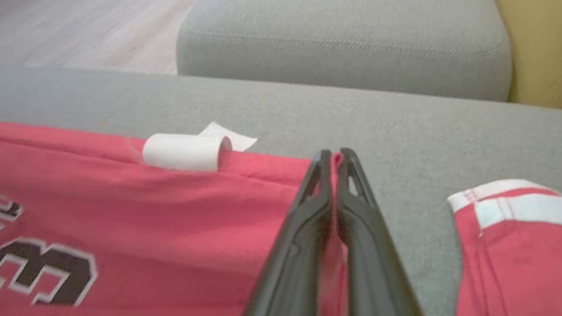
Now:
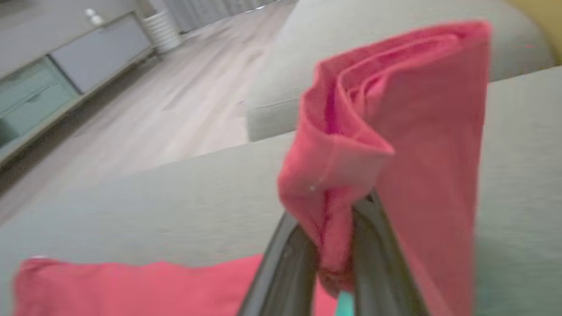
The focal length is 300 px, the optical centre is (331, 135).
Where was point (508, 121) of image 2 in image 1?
[399, 158]
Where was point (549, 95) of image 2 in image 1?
[457, 141]
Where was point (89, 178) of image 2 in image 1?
[21, 41]
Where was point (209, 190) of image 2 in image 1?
[71, 126]
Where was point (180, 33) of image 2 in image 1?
out of view
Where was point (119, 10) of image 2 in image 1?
out of view
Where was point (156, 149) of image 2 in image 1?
[101, 31]
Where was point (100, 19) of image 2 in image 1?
out of view
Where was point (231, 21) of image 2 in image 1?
out of view
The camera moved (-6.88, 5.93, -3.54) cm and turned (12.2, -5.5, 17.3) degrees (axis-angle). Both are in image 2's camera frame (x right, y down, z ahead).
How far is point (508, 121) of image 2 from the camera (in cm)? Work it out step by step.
Same point in image 1: (399, 158)
Lens distortion: small
Without the rotation = (399, 158) rotated by (-12.2, 5.5, -17.3) degrees = (447, 197)
Parallax in y = 197 - 121 = 76 px
Pixels from centre = 197 - 135 = 62 px
Depth = (focal length * move down - pixels from centre * move ahead) / parallax = (300 * 5.93 - 62 * (-3.54)) / 76 = (1779 - (-219.48)) / 76 = 1998.48 / 76 = 26.3 cm
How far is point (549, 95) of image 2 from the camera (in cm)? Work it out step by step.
Same point in image 1: (457, 141)
Lens distortion: small
Without the rotation = (457, 141) rotated by (-12.2, 5.5, -17.3) degrees = (500, 162)
Parallax in y = 162 - 95 = 67 px
Pixels from centre = 162 - 135 = 27 px
Depth = (focal length * move down - pixels from centre * move ahead) / parallax = (300 * 5.93 - 27 * (-3.54)) / 67 = (1779 - (-95.58)) / 67 = 1874.58 / 67 = 28.0 cm
